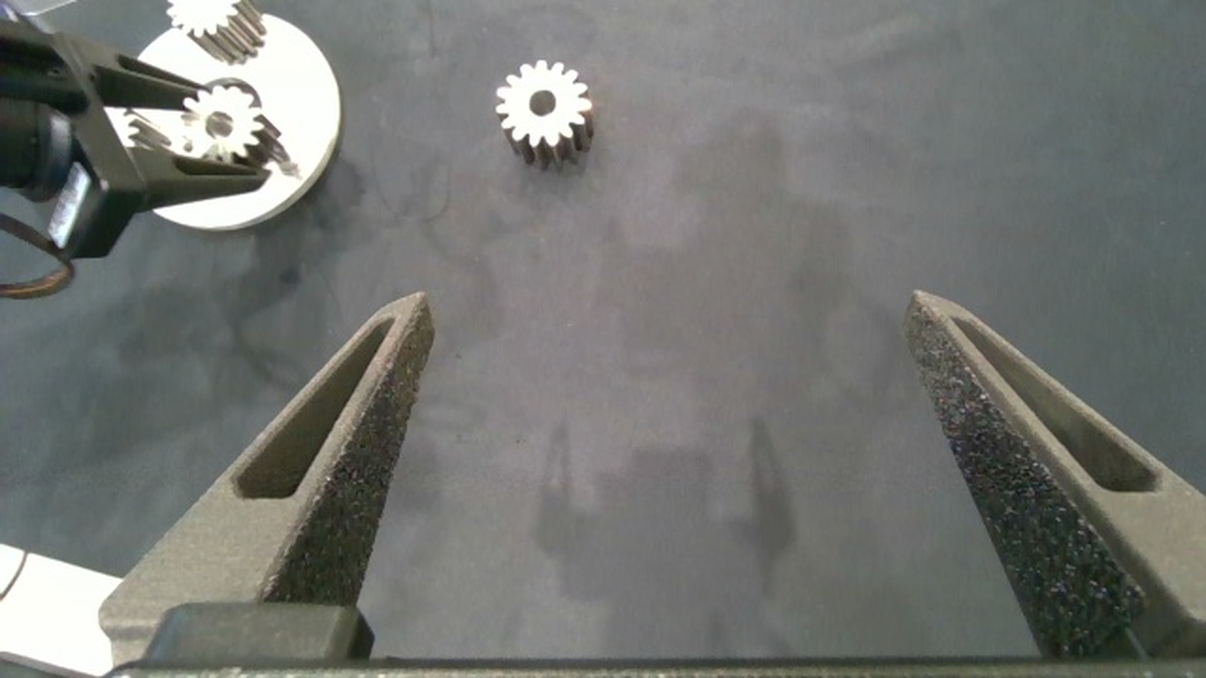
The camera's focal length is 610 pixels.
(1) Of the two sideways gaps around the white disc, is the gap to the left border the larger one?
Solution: no
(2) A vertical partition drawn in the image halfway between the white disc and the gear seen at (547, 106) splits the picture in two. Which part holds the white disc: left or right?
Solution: left
